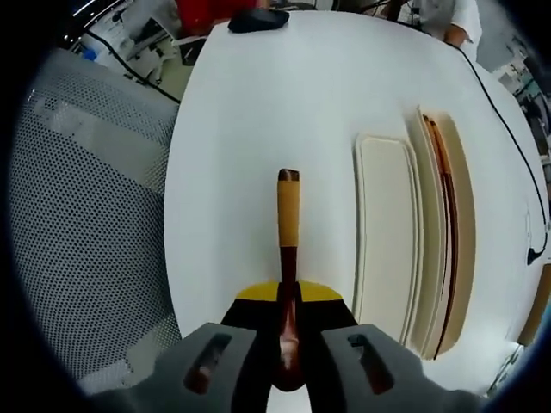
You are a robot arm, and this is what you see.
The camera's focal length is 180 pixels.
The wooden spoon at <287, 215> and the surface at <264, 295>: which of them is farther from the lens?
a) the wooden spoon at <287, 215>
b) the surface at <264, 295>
a)
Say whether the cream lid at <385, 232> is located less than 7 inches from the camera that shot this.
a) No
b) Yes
b)
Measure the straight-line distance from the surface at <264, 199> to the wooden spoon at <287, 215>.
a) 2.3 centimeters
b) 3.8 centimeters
a)
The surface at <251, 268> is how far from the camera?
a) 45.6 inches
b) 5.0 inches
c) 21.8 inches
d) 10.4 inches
b)
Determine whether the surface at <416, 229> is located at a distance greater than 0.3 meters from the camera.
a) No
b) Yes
a)
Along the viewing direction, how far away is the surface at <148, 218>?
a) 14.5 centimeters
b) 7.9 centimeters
a)
